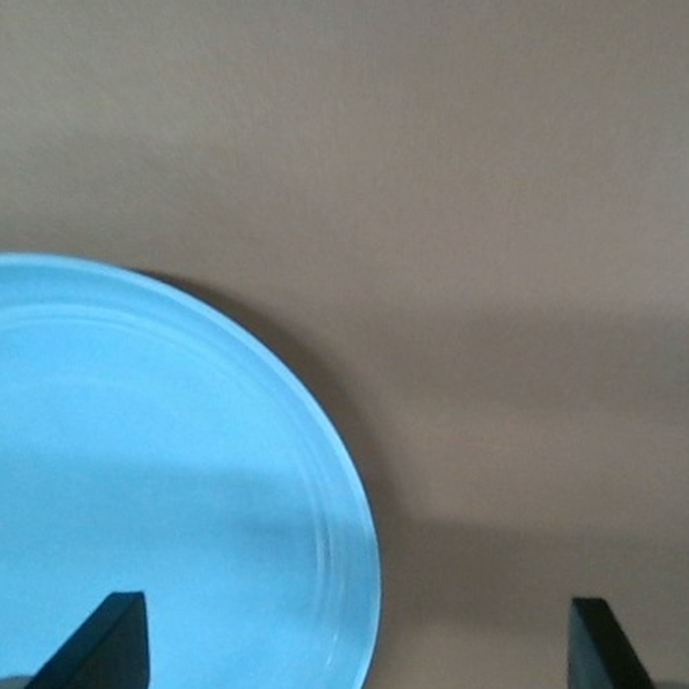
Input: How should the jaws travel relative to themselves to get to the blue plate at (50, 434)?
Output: left: 10.3 cm, up: 2.6 cm and forward: 6.7 cm
